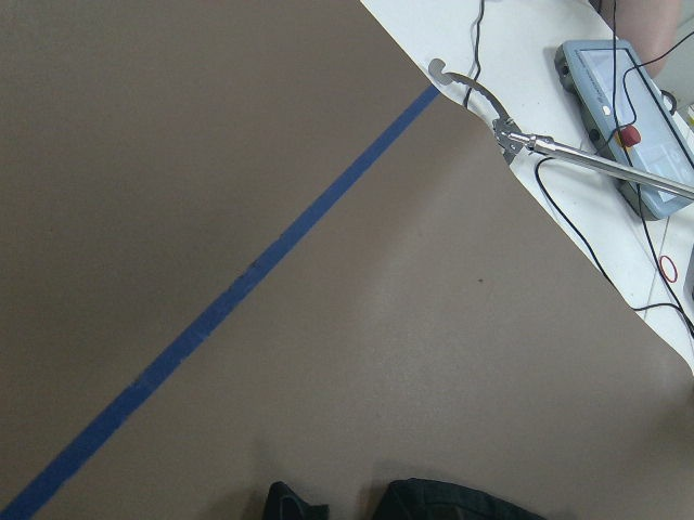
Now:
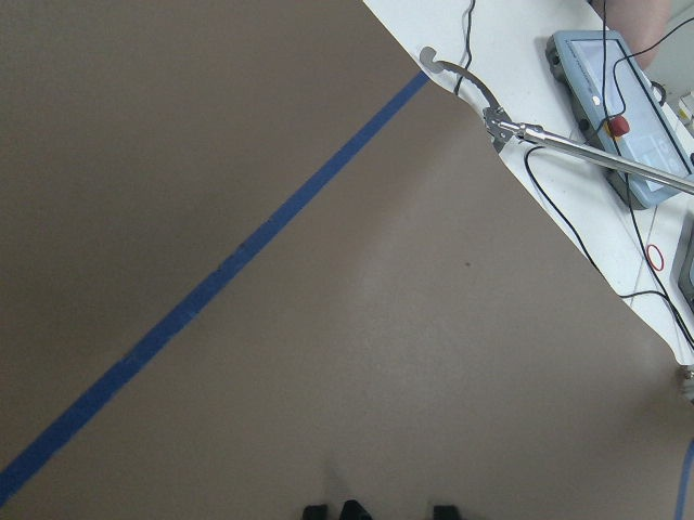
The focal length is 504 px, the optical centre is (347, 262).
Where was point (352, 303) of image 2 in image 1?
[365, 323]
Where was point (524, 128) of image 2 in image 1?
[534, 139]
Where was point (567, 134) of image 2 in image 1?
[577, 145]
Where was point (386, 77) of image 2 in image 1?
[397, 91]
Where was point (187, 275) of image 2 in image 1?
[197, 296]
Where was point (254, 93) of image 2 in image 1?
[264, 110]
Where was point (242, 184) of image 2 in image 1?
[252, 202]
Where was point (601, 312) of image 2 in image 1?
[616, 327]
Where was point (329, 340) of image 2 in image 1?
[341, 361]
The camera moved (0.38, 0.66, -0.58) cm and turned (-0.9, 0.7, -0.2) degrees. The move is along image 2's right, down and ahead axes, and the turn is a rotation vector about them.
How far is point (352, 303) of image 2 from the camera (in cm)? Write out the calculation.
In image 1: (365, 323)
Lens distortion: small
Without the rotation = (365, 323) rotated by (0.9, -0.7, 0.2) degrees = (359, 315)
Parallax in y = 315 − 303 = 12 px
Pixels from centre = 315 − 262 = 53 px
Depth = (focal length × move down − pixels from centre × move ahead) ÷ parallax = (504 × 0.66 − 53 × (-0.58)) ÷ 12 = (332.64 − (-30.74)) ÷ 12 = 363.38 ÷ 12 = 30.3 cm
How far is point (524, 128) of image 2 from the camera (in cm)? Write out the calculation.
In image 1: (534, 139)
Lens distortion: small
Without the rotation = (534, 139) rotated by (0.9, -0.7, 0.2) degrees = (528, 132)
Parallax in x = 528 − 524 = 4 px, too small to triangulate
Depth ≈ 60.6 cm
